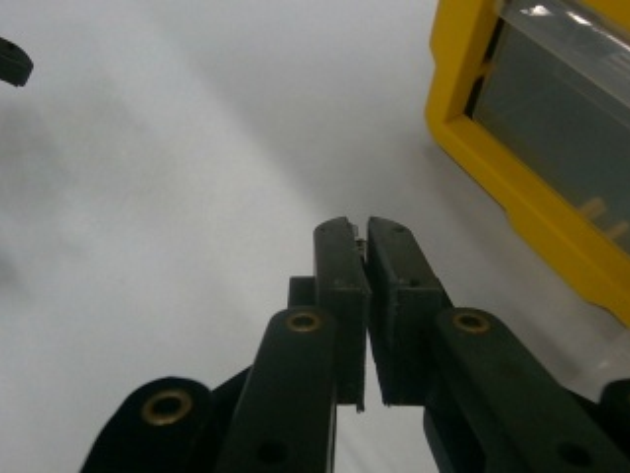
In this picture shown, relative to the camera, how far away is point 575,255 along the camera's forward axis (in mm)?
192

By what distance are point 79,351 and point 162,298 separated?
0.044m

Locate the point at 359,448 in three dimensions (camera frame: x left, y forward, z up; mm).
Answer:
(-18, 177, -88)

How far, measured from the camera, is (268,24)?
0.312m

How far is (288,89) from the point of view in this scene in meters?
0.279

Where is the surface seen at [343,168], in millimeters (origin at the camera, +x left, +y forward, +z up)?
(-16, 247, 39)

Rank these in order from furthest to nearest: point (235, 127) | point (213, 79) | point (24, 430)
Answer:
point (213, 79), point (235, 127), point (24, 430)

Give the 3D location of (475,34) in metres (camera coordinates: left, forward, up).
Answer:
(-0.070, 0.184, 0.088)

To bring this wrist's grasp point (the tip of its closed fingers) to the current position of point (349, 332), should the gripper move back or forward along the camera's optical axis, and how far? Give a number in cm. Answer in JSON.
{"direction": "back", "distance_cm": 3.1}

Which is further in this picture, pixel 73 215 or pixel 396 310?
pixel 73 215

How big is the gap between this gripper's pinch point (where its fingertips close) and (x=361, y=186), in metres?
0.134

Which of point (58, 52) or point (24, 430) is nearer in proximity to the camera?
point (24, 430)

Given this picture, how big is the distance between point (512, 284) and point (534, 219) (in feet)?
0.109

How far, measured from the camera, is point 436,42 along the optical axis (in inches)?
8.01

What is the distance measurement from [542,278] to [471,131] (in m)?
0.084

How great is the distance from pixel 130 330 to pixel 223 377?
0.052 meters

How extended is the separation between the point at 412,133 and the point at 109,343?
20.1 cm

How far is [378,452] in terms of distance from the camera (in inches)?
6.95

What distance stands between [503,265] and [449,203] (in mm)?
43

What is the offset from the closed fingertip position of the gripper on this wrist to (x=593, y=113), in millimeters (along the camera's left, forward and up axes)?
(-102, 57, 56)

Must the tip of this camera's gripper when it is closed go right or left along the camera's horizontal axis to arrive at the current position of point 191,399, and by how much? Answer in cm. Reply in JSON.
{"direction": "left", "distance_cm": 2.7}

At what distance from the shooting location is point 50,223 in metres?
0.235

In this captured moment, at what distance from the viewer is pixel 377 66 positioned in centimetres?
28.8

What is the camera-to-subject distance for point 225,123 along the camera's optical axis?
0.267 metres

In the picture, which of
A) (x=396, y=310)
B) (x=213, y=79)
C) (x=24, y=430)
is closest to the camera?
(x=396, y=310)

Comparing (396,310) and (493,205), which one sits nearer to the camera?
(396,310)

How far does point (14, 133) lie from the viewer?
26.8 centimetres
